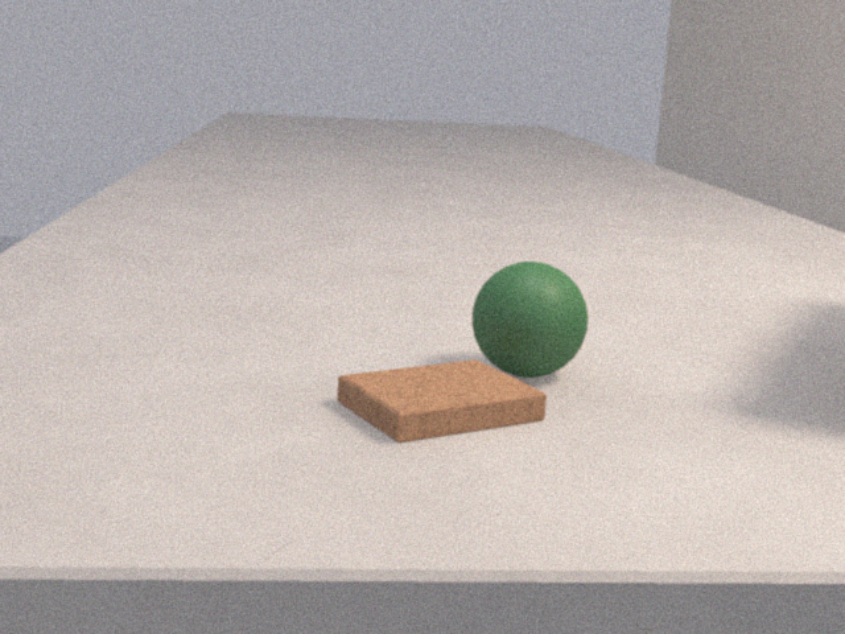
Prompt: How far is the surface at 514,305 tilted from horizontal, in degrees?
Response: 65

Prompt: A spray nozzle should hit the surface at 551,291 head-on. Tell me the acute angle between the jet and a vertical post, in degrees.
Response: 48

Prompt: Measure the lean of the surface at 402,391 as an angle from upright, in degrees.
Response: 90

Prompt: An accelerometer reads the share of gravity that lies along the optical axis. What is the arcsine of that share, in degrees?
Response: 14

